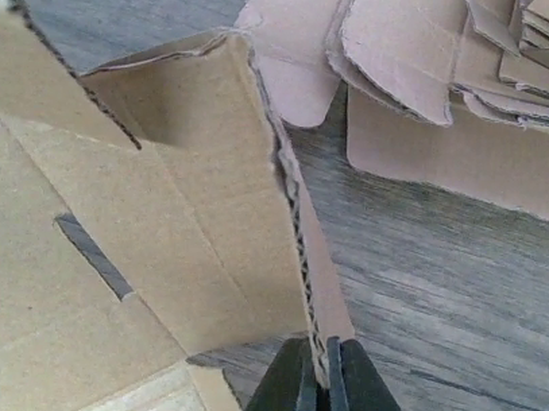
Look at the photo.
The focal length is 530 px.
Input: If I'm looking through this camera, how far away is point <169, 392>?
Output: About 7.1 in
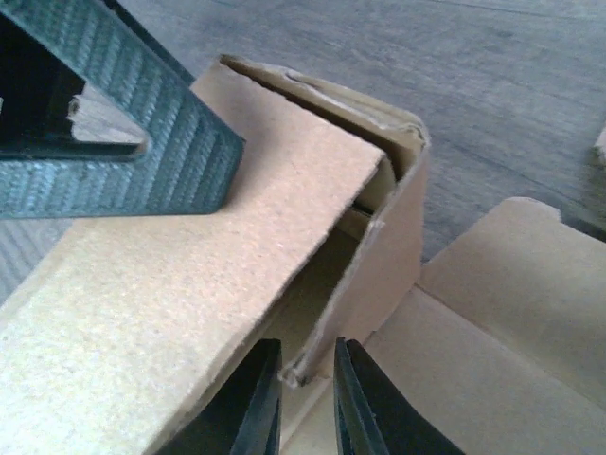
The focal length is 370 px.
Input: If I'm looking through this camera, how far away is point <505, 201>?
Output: About 5.6 in
